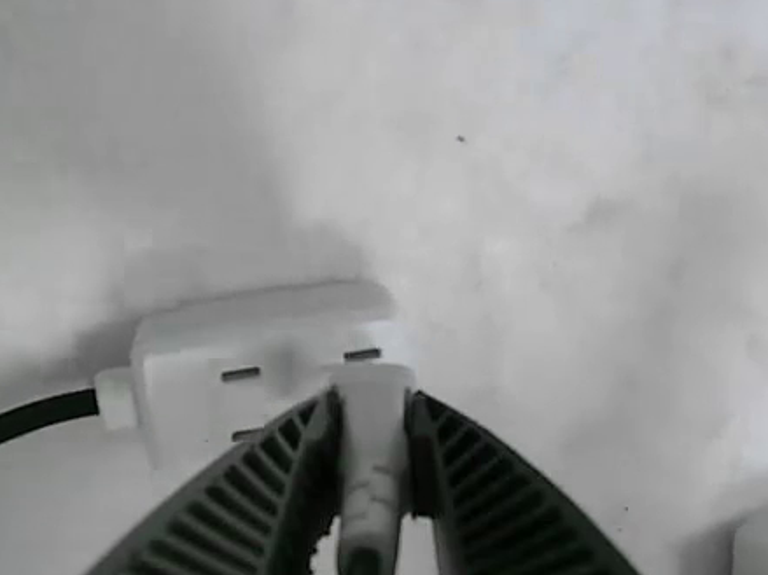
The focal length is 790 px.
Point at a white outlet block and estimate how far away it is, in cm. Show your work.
Pixel: (219, 366)
Opposite edges: (105, 417), (392, 302)
Span in pixels = √((392 - 105)² + (417 - 302)²) = 309 px
Real span ≈ 6.1 cm
Distance = focal length × real span / span in pixels = 790 × 6.1 / 309 = 15.6 cm
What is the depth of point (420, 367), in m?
0.18
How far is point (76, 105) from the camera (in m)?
0.15
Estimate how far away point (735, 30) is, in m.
0.18
